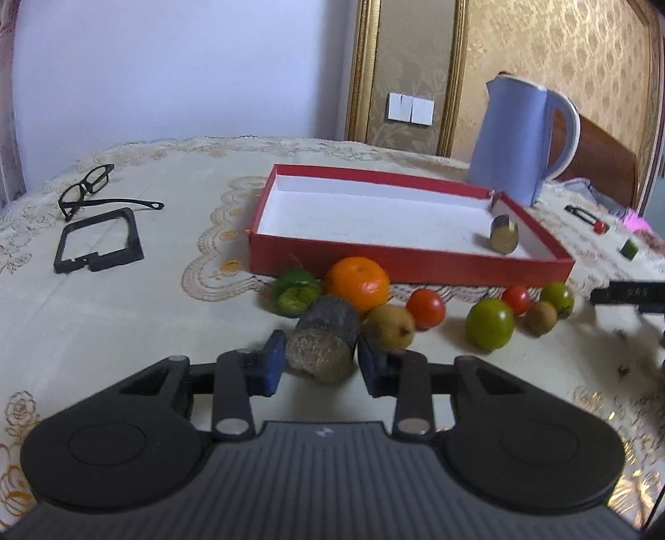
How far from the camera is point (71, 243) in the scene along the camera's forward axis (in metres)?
0.241

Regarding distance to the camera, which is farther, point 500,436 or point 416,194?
point 416,194

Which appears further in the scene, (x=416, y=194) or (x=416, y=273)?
(x=416, y=194)

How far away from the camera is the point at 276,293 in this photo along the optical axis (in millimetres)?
189

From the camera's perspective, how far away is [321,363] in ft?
0.464

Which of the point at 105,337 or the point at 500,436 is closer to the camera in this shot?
the point at 500,436

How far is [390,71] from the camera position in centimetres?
81.6

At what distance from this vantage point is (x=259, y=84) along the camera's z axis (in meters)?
0.832

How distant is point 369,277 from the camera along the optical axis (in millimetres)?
191

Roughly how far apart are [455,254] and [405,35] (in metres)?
0.906

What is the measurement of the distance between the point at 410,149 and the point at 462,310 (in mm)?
886

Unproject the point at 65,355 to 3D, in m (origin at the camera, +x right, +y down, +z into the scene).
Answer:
(-0.160, 0.057, 0.135)

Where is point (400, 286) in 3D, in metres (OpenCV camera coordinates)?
(0.058, 0.018, 0.233)

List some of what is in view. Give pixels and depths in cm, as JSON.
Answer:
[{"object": "green tomato", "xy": [489, 324], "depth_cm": 17.1}, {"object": "red tray", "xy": [407, 270], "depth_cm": 22.6}, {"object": "green fruit", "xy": [295, 291], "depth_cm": 18.8}, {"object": "kiwi", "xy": [391, 328], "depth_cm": 17.0}]

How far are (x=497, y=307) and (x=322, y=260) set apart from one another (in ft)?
0.405

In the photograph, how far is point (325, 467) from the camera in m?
0.049

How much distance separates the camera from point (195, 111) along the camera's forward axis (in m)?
0.821

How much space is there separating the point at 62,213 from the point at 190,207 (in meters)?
0.196
